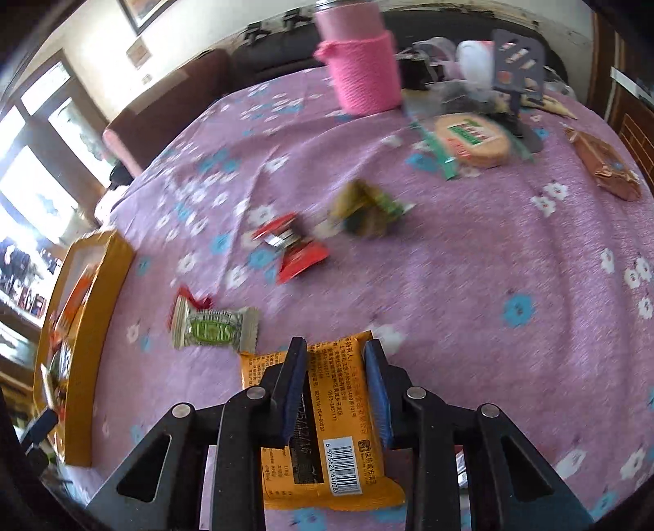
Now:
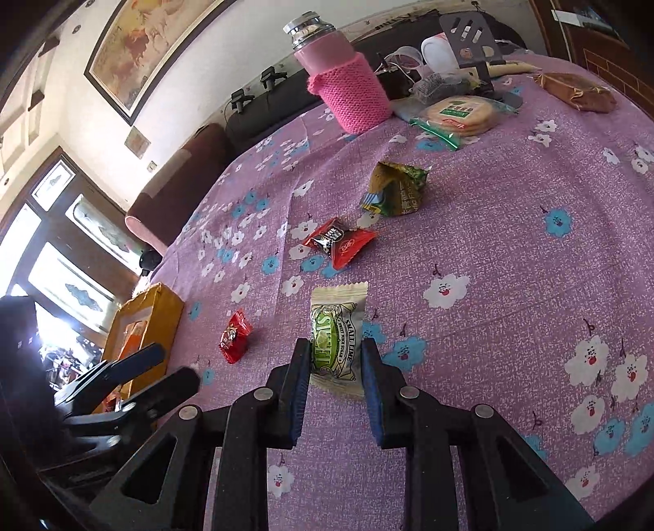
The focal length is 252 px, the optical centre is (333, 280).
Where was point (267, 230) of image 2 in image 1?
[227, 199]
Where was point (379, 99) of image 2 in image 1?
[388, 88]
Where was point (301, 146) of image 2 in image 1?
[292, 107]
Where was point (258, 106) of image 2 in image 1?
[271, 43]
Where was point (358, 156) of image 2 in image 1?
[343, 145]
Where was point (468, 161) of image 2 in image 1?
[456, 200]
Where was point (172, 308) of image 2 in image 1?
[123, 257]
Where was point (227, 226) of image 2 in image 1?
[192, 178]
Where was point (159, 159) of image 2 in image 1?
[155, 73]
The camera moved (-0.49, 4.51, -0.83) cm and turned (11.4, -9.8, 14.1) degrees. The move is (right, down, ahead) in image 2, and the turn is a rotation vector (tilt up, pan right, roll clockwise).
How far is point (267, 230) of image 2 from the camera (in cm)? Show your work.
Match in image 1: (227, 199)
Lens distortion: too large to triangulate
Depth by eye ≈ 26.8 cm
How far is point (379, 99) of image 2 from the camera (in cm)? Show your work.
Match in image 1: (388, 88)
Lens distortion: too large to triangulate
Depth by eye ≈ 25.5 cm
